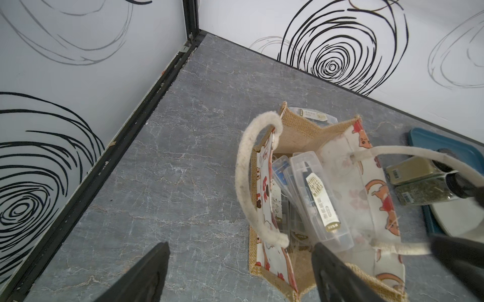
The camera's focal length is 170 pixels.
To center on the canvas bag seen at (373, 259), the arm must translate right.
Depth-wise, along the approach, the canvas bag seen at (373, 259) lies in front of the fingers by 2.7 in.
